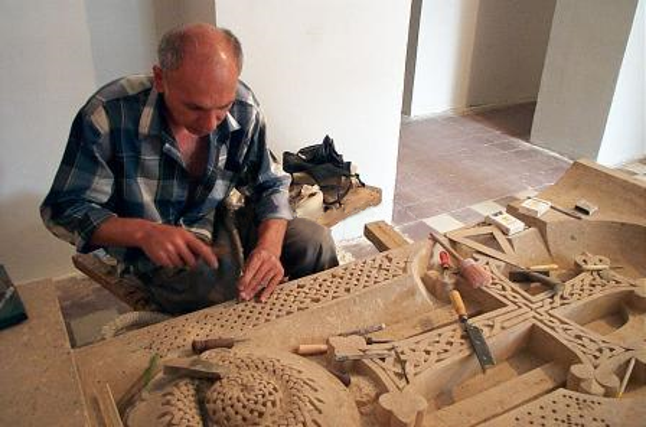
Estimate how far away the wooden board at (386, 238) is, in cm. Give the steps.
Edges: (364, 226), (409, 242)
True span ≈ 17.5 cm
Span in the image = √((409 - 364)² + (242 - 226)²) = 48 px
Focal length ≈ 540 px
Depth = focal length × true span / span in the image = 540 × 17.5 / 48 = 196.9 cm
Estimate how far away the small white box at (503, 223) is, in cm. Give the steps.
Edges: (489, 213), (520, 232)
True span ≈ 12.4 cm
Span in the image = √((520 - 489)² + (232 - 213)²) = 36 px
Depth = focal length × true span / span in the image = 540 × 12.4 / 36 = 186.0 cm
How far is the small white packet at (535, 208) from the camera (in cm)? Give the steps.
Edges: (520, 202), (547, 211)
True span ≈ 10.1 cm
Span in the image = √((547 - 520)² + (211 - 202)²) = 28 px
Depth = focal length × true span / span in the image = 540 × 10.1 / 28 = 194.8 cm
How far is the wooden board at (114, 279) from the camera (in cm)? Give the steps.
Edges: (79, 253), (157, 311)
True span ≈ 32.9 cm
Span in the image = √((157 - 79)² + (311 - 253)²) = 97 px
Depth = focal length × true span / span in the image = 540 × 32.9 / 97 = 183.2 cm
